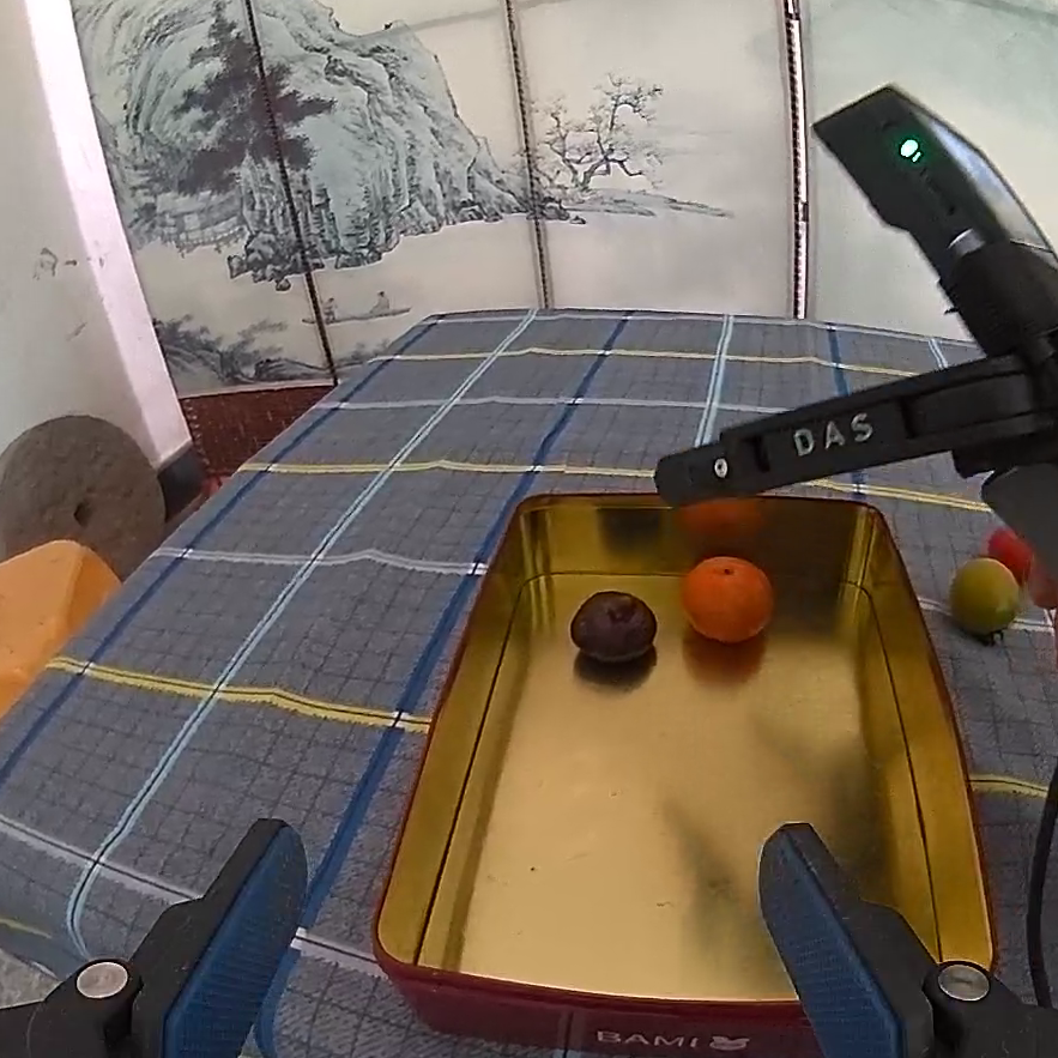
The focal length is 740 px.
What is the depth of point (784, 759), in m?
0.277
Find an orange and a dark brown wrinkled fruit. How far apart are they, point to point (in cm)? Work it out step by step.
Orange: at (729, 597), depth ~ 31.0 cm
Dark brown wrinkled fruit: at (616, 624), depth ~ 31.8 cm
Offset across the image ~ 5.0 cm
Depth offset = 31.8 - 31.0 = 0.8 cm
Distance = sqrt(offset across the image**2 + depth offset**2) = sqrt(5.0**2 + 0.8**2) = 5.1 cm
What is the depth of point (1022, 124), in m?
0.624
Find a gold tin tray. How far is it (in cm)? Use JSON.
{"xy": [588, 818], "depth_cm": 26.9}
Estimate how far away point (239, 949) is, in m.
0.085
